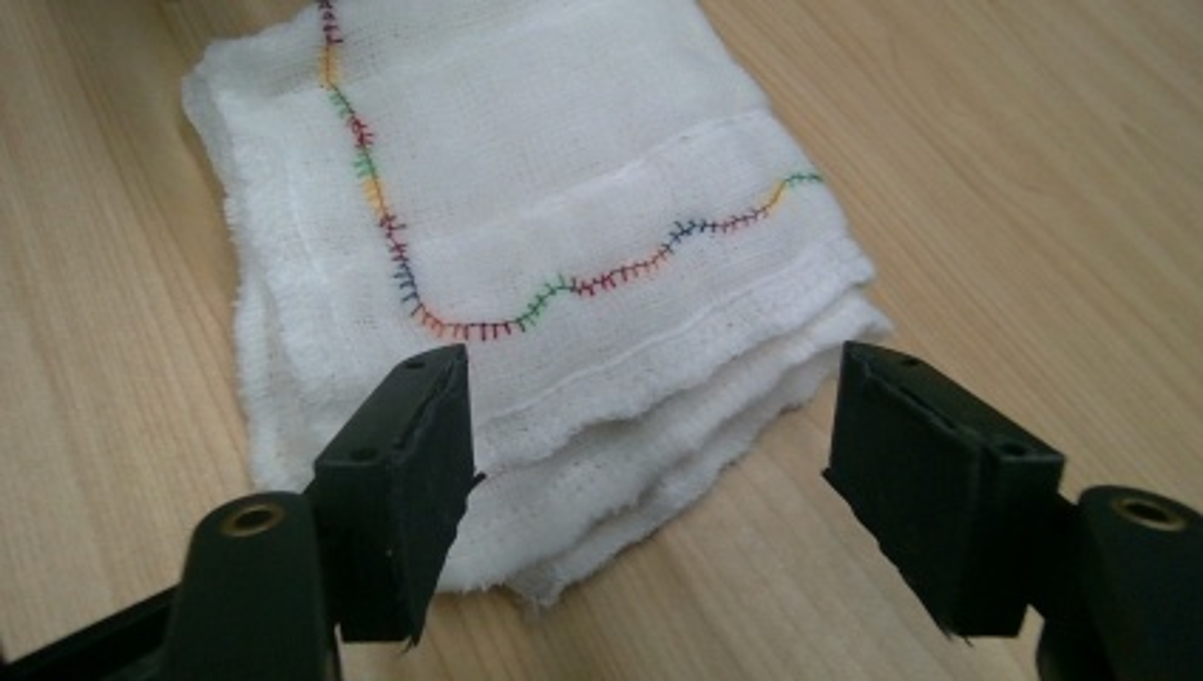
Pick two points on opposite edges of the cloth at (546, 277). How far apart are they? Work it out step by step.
Real span ≈ 14.2 cm
Edges: (237, 336), (845, 222)
Span in pixels = sqrt((845 - 237)^2 + (336 - 222)^2) = 619 px
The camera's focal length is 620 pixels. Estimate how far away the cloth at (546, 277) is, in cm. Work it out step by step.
Distance from the camera = focal length * real span / span in pixels = 620 * 14.2 / 619 = 14.2 cm
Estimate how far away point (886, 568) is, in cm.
14.3
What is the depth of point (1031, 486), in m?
0.07
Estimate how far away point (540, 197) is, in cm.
14.2
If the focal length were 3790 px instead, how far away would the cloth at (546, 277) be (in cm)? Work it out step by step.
Distance from the camera = focal length * real span / span in pixels = 3790 * 14.2 / 619 = 86.9 cm
